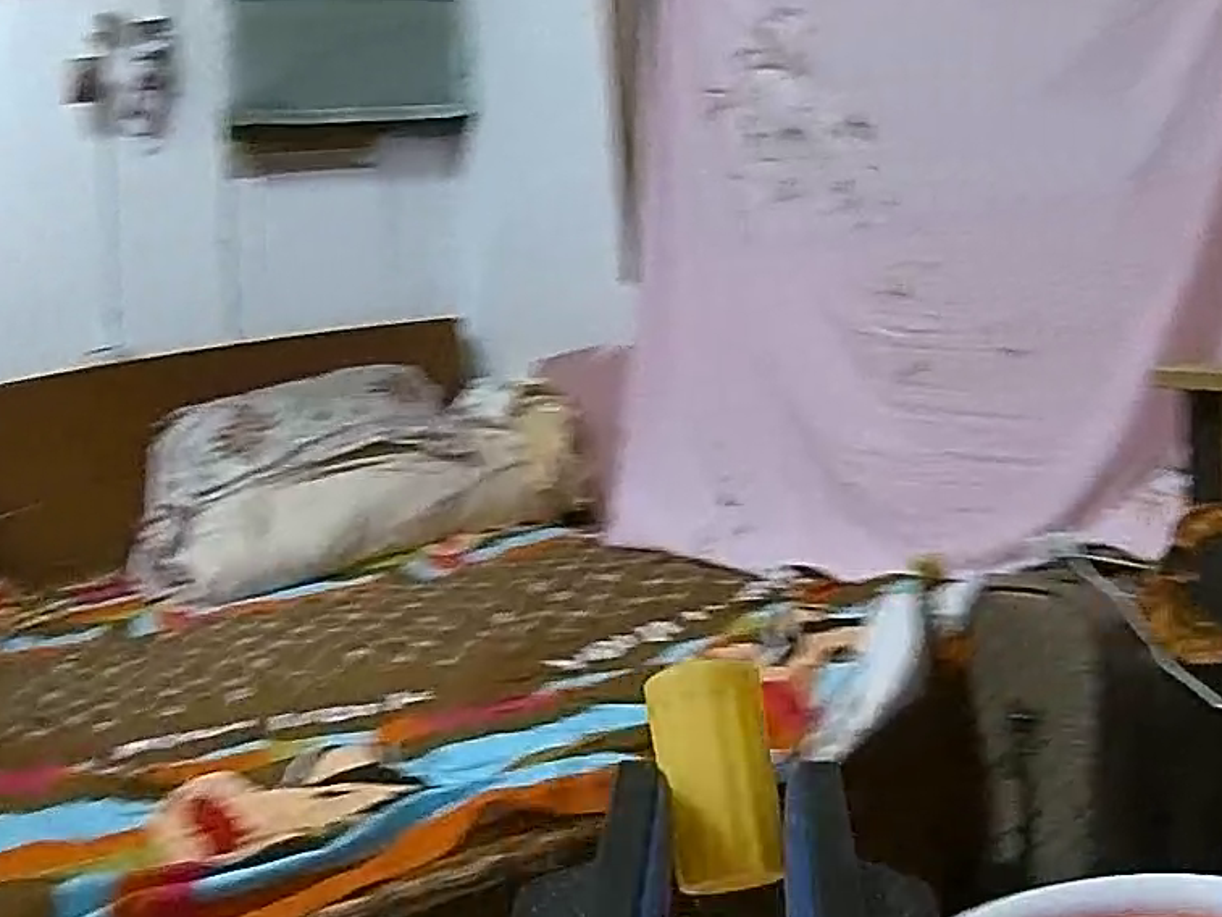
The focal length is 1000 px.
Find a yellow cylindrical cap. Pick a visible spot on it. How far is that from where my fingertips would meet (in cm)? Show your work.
Where the fingertips would meet: at (719, 813), depth ≈ 13.1 cm
Yellow cylindrical cap: at (720, 778), depth ≈ 11.9 cm
Ahead = object depth − fingertip depth = 11.9 − 13.1 = -1.2 cm
Right of the fingertips ≈ 0.0 cm
Down from the fingertips ≈ -0.7 cm
Total distance = √(ahead² + right² + down²) = √((-1.2)² + 0.0² + (-0.7)²) = 1.4 cm
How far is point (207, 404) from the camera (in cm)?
211.8
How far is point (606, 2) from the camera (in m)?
1.880
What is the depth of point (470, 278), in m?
2.700
